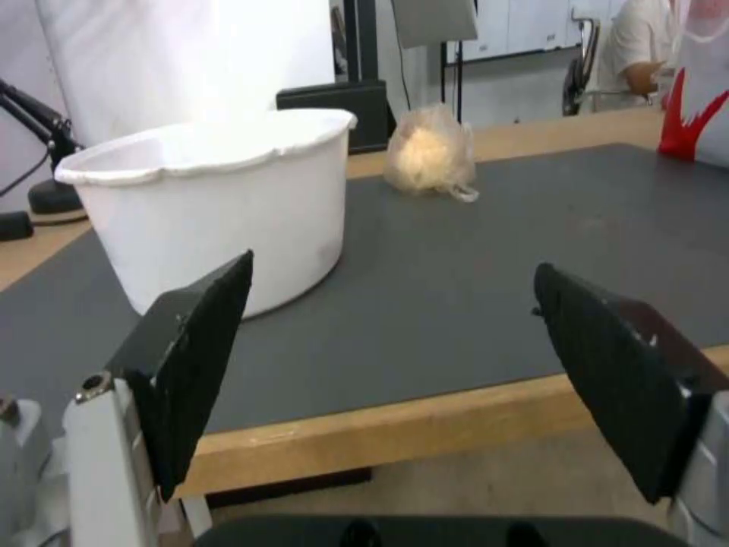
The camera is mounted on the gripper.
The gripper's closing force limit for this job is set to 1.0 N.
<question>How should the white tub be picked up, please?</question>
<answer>Grip its rim gently and keep it level.</answer>
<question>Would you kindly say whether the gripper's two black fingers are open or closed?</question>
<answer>The gripper's two black fingers are open, with a clear gap between them.</answer>
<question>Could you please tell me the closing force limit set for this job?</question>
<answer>The closing force limit for this job is set to 1.0 N.</answer>
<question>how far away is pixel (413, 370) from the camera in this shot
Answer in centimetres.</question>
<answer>22.0 cm</answer>
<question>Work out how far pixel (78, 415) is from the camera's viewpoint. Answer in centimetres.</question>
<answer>7.0 cm</answer>
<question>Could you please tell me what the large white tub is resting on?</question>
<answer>The large white tub is resting on the dark grey surface of the table.</answer>
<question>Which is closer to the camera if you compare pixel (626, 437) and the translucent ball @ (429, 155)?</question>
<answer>pixel (626, 437)</answer>
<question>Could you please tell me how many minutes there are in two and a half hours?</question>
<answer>There are 150 minutes in two and a half hours.</answer>
